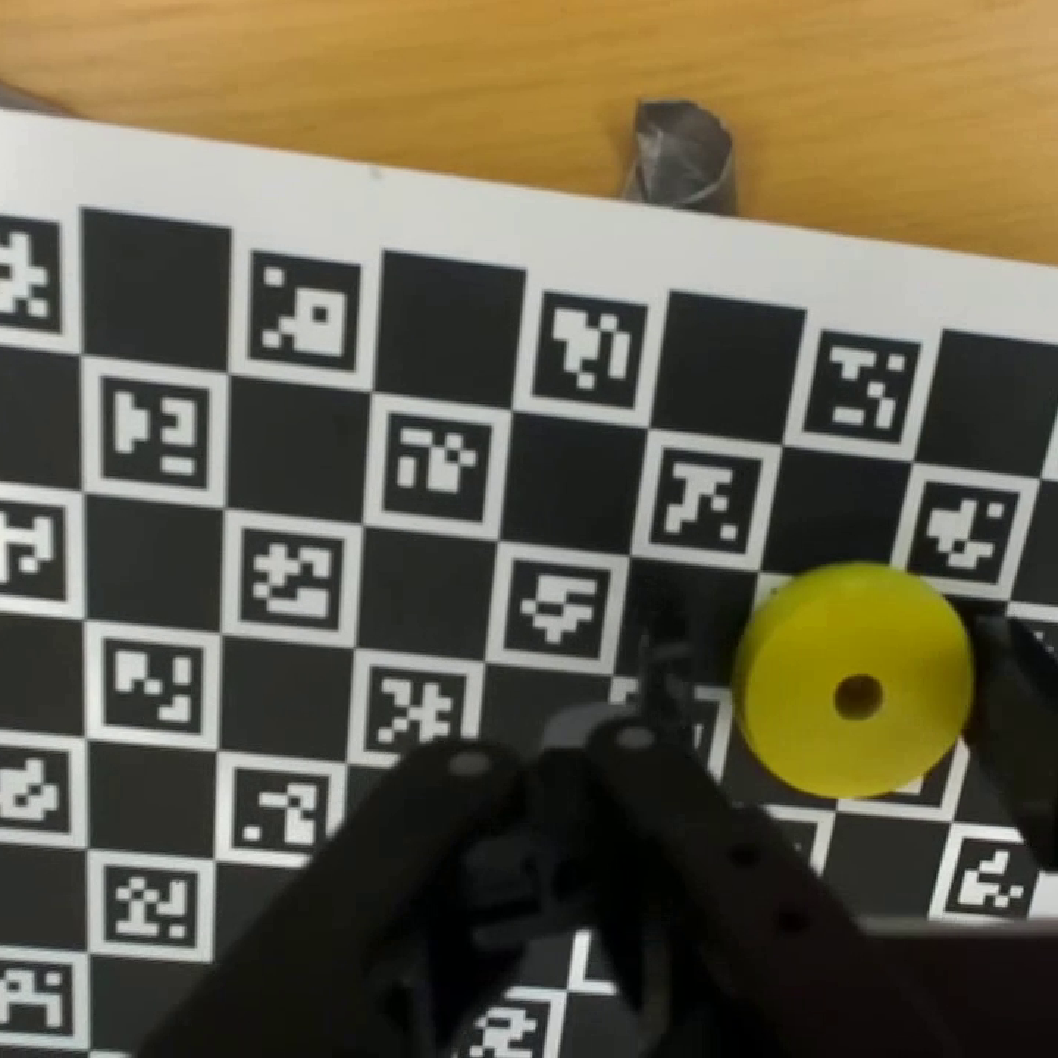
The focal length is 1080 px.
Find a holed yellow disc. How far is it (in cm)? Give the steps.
Location: (850, 688)
Endpoints: (733, 680), (972, 680)
Apparent size = 972 - 733 = 239 px
True size ≈ 3.6 cm
Depth = focal length × true size / apparent size = 1080 × 3.6 / 239 = 16.3 cm
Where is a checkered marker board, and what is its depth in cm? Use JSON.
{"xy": [229, 445], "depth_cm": 15.5}
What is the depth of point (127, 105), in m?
0.162
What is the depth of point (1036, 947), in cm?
9.4
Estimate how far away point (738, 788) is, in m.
0.176
